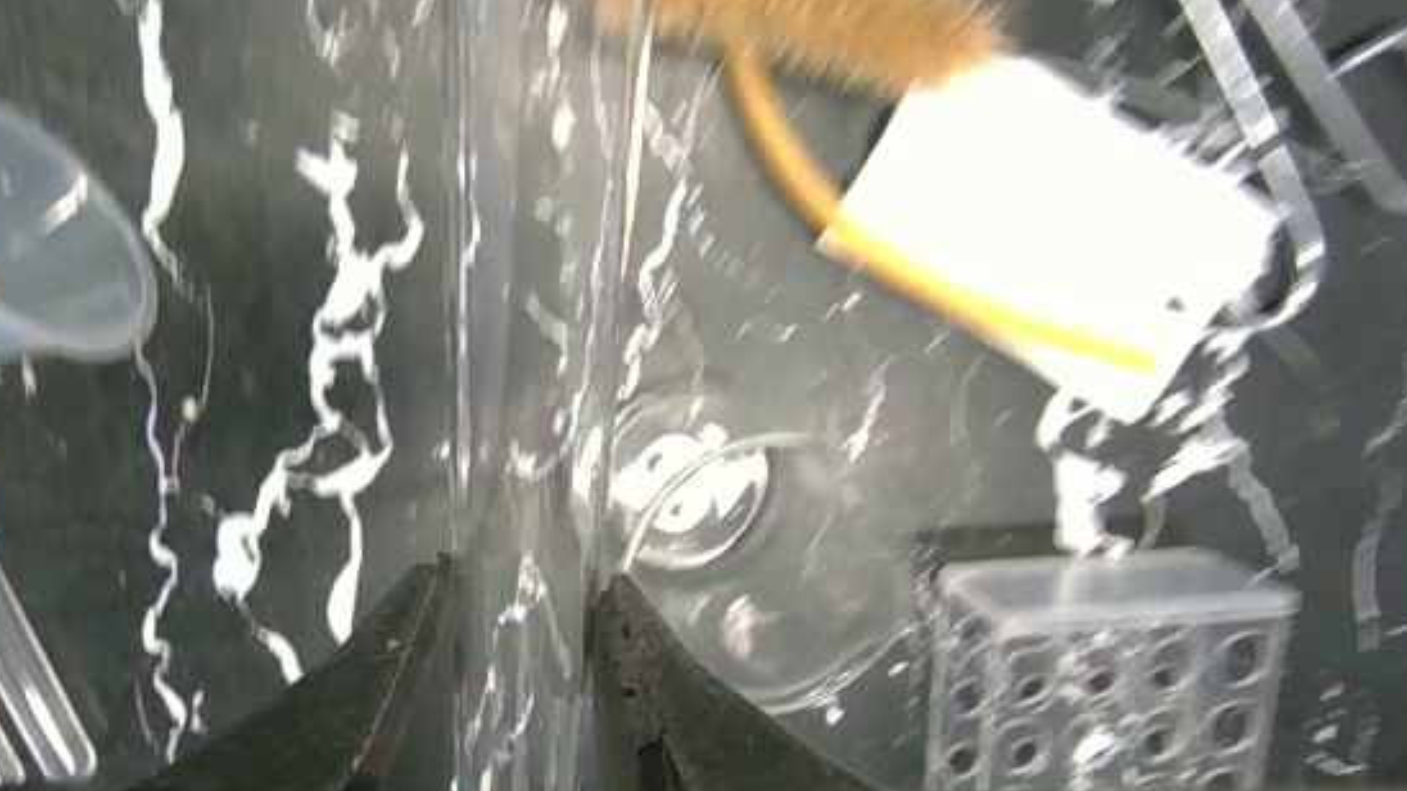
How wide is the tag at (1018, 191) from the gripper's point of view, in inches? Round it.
2 in

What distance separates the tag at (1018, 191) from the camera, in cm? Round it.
27 cm

